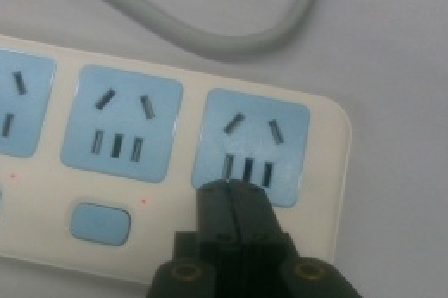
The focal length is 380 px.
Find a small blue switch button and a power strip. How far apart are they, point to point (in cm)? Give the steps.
Small blue switch button: pixel (99, 223), depth: about 11.5 cm
Power strip: pixel (28, 150), depth: about 11.7 cm
Gap in the image plane: about 3.2 cm
Depth gap = 11.7 - 11.5 = 0.2 cm
Distance = sqrt(gap in the image plane^2 + depth gap^2) = sqrt(3.2^2 + 0.2^2) = 3.2 cm
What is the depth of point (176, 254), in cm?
8.3
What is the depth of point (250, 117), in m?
0.12
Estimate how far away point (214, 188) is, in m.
0.11
